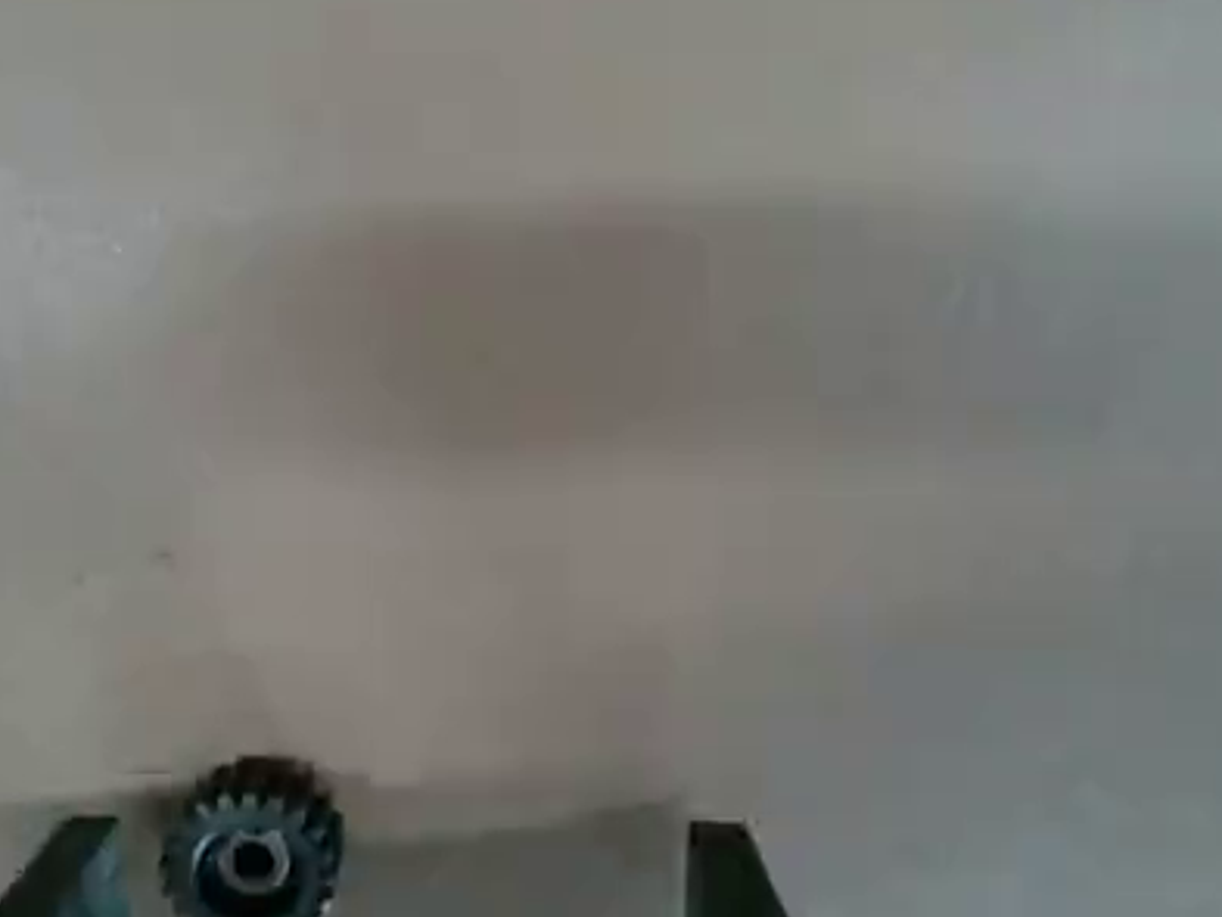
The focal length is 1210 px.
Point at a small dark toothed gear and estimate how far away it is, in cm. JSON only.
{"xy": [253, 856], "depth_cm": 15.0}
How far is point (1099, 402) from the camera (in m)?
0.151
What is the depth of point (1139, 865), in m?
0.159
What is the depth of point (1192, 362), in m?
0.150
